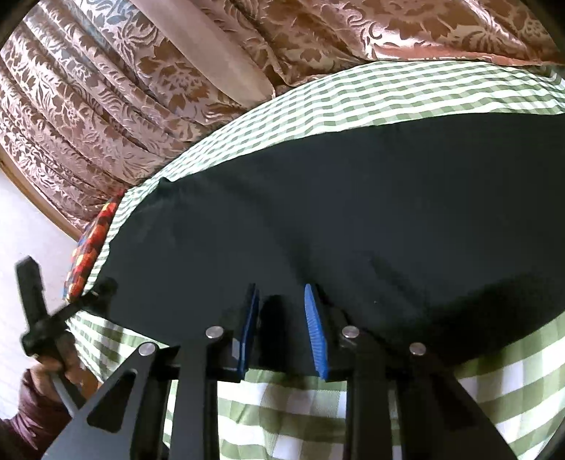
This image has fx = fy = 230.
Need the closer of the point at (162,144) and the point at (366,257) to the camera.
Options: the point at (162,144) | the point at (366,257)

the point at (366,257)

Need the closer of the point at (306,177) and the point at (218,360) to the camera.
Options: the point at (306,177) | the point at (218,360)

the point at (218,360)

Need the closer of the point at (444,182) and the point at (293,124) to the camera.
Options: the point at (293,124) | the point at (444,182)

the point at (444,182)

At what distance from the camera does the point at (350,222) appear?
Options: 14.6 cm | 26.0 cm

14.6 cm

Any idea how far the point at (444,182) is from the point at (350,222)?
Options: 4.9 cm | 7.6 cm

7.6 cm

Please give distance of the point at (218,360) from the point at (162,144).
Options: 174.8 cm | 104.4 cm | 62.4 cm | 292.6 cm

62.4 cm

